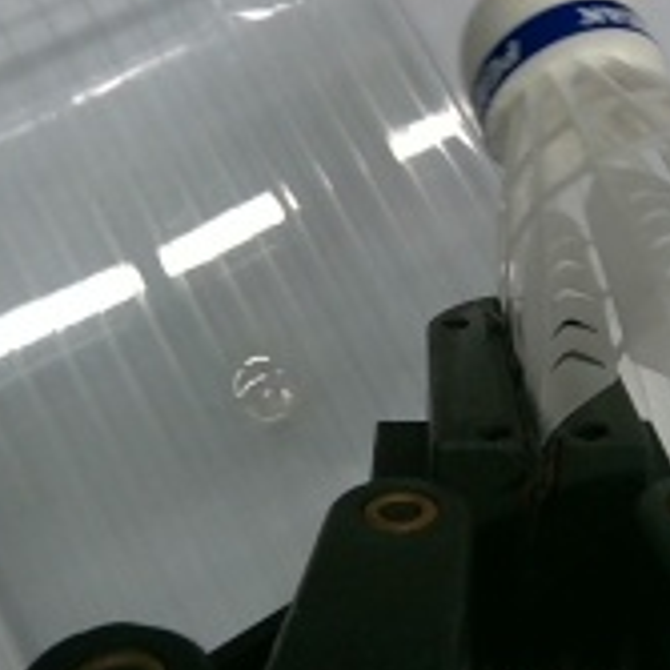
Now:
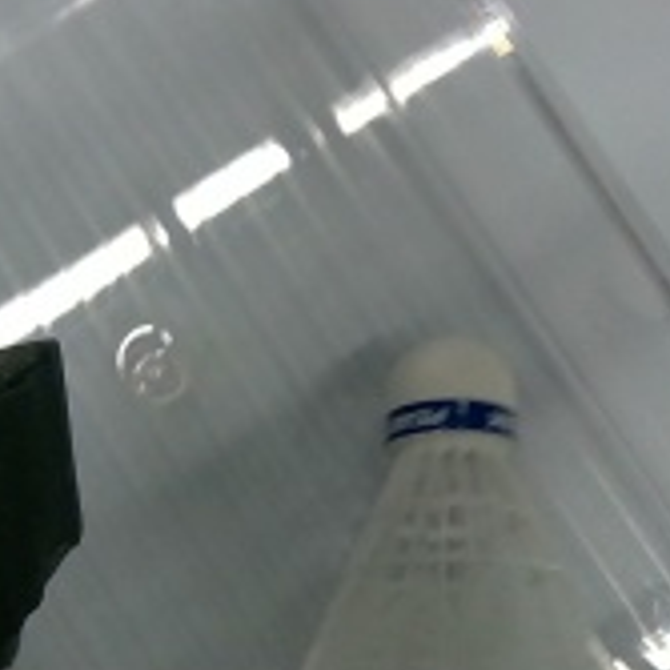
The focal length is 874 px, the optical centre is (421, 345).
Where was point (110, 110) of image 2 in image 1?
[232, 144]
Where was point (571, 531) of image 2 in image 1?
hidden
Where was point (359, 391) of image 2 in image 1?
hidden
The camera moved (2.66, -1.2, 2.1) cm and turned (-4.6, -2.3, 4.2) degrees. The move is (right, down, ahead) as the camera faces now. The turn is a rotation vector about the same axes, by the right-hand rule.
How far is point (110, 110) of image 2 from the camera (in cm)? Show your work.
Match in image 1: (232, 144)
Lens distortion: small
Corrected for the turn = (232, 144) rotated by (4.6, 2.3, -4.2) degrees = (248, 84)
Shift in x = 248 - 110 = 138 px
Pixels from centre = 248 - 421 = -173 px
Depth = (focal length * move right - pixels from centre * move ahead) / shift = (874 * 2.66 - (-173) * 2.1) / 138 = (2324.84 - (-363.3)) / 138 = 2688.14 / 138 = 19.5 cm
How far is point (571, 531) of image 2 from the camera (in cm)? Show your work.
Match in image 1: hidden, so can't triangulate
Estimated depth ~ 18.7 cm
